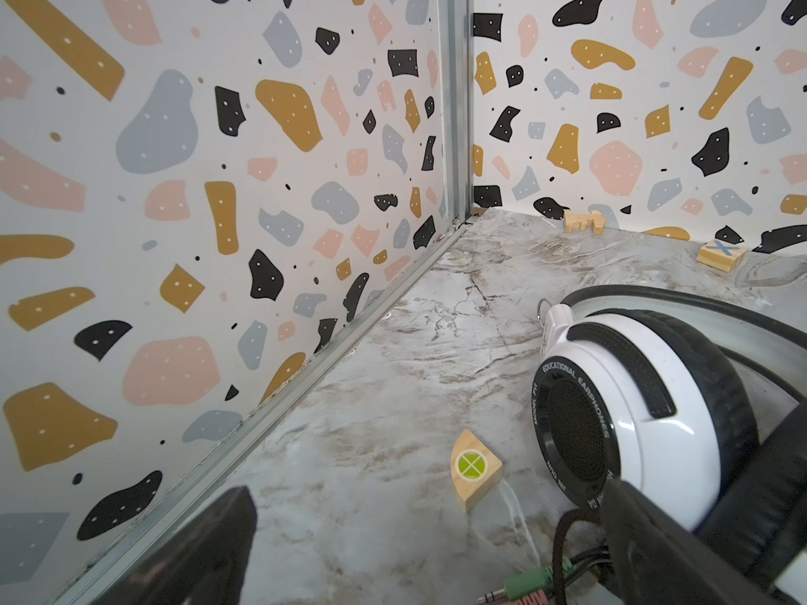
Passing an item from the spot of the ear cup at [642, 411] to the spot of the small wooden wedge at [472, 471], which image direction does it move: right or left?
Answer:
left
If the small wooden wedge at [472, 471] and the ear cup at [642, 411] were lined up directly in front of the lens without changing how far each is from it, which would be at least partly hidden, the small wooden wedge at [472, 471] or the ear cup at [642, 411]?
Answer:
the small wooden wedge
From the camera's view, which of right or left makes the statement 'the small wooden wedge at [472, 471] lies to the ___ of the ear cup at [642, 411]' true?
Answer:
left
With only the camera's flash lighting them and equally reflective surfaces, which should I tell someone will look dimmer, the ear cup at [642, 411] or the small wooden wedge at [472, 471]?
Answer:
the small wooden wedge
